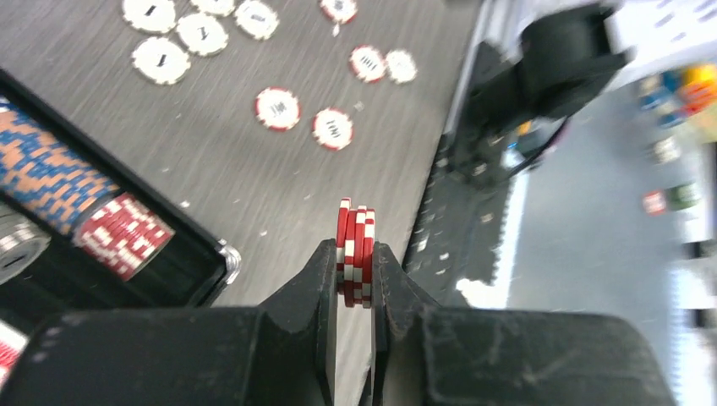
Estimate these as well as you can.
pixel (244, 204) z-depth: 29.3 cm
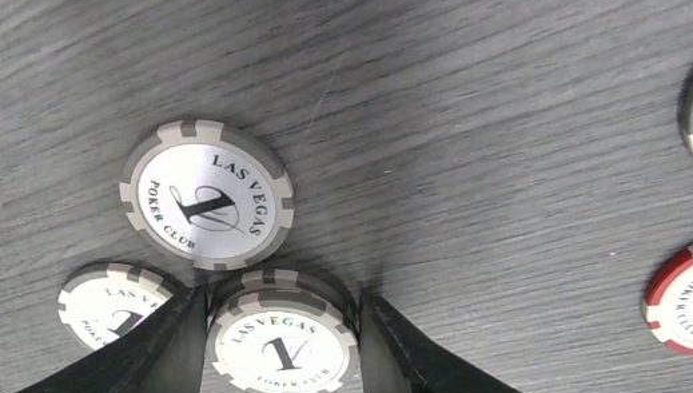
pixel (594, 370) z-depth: 16.1 cm
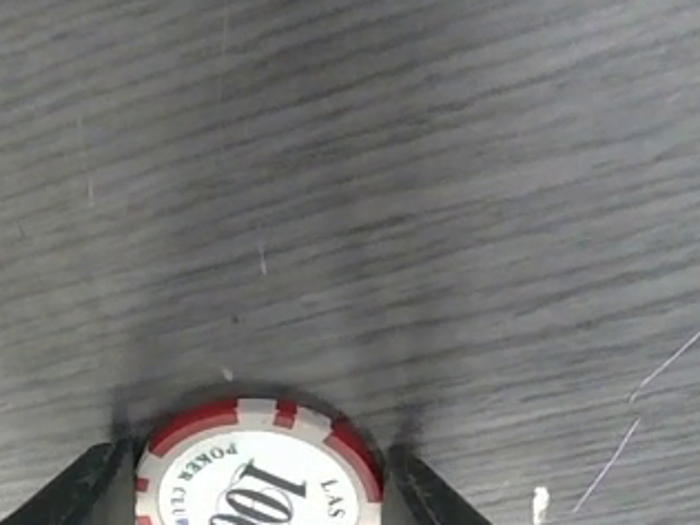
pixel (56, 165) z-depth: 12.3 cm
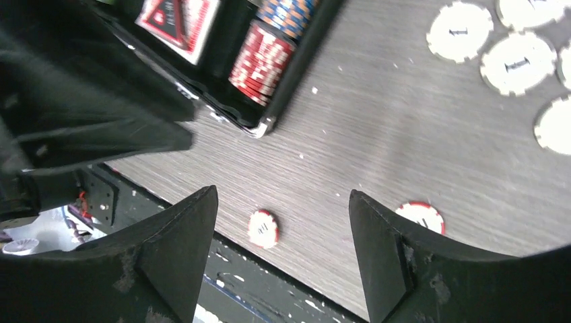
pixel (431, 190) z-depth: 23.1 cm
